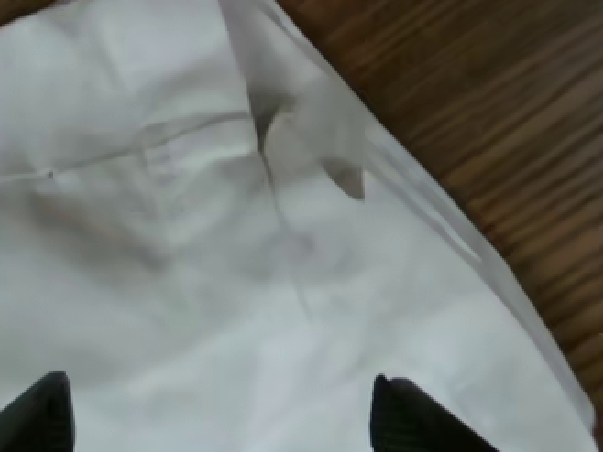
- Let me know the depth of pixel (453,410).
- Roughly 170 mm
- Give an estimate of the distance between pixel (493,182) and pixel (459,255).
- Roughly 20 mm
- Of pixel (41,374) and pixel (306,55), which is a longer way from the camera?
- Pixel (41,374)
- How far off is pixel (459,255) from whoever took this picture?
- Roughly 156 mm
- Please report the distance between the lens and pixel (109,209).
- Roughly 153 mm
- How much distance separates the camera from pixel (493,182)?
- Roughly 152 mm
